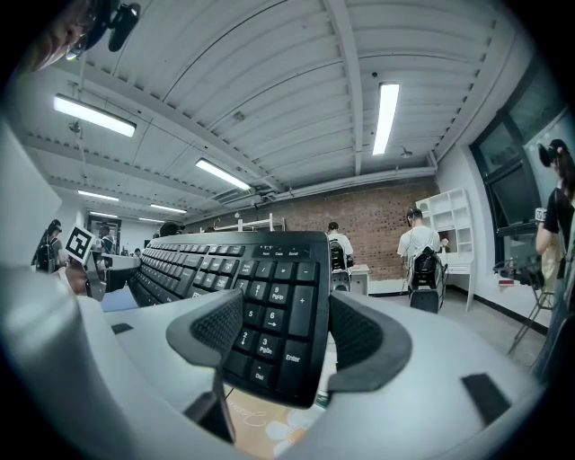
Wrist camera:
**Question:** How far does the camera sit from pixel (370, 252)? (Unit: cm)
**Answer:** Approx. 264.5 cm

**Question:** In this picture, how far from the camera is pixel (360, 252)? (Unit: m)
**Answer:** Approx. 2.740 m

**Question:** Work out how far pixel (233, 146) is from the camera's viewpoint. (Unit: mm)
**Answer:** Approx. 2008 mm

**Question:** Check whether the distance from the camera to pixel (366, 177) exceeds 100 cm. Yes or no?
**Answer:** Yes

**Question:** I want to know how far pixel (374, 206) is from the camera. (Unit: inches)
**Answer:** Approx. 106.7 in

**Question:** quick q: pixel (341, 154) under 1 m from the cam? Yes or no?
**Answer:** No

